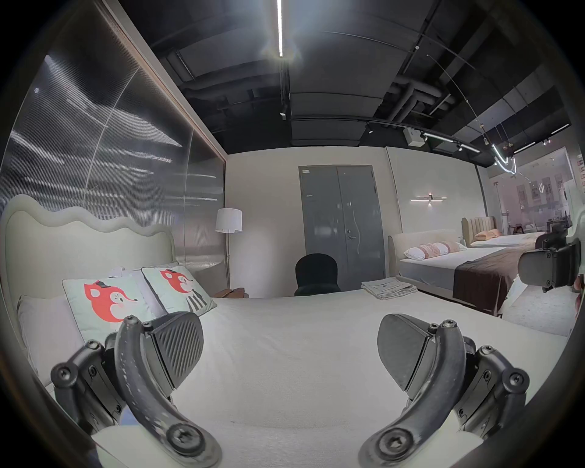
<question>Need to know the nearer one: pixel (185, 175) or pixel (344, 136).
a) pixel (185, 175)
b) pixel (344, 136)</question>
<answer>a</answer>
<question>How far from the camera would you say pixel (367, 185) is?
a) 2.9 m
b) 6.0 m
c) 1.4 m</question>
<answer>a</answer>
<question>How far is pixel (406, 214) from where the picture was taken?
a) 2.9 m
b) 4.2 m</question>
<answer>a</answer>
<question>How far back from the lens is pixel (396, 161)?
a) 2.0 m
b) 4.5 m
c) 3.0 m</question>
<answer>c</answer>
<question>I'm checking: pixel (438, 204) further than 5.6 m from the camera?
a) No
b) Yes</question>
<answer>a</answer>
